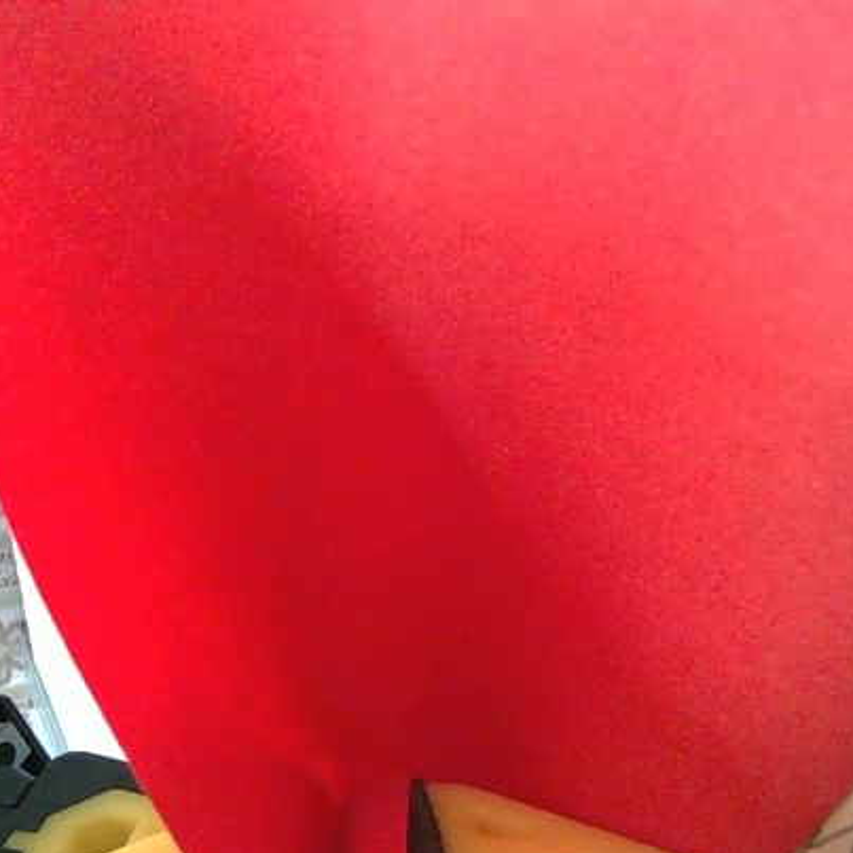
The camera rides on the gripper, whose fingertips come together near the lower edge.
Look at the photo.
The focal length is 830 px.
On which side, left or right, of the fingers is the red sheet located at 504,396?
right
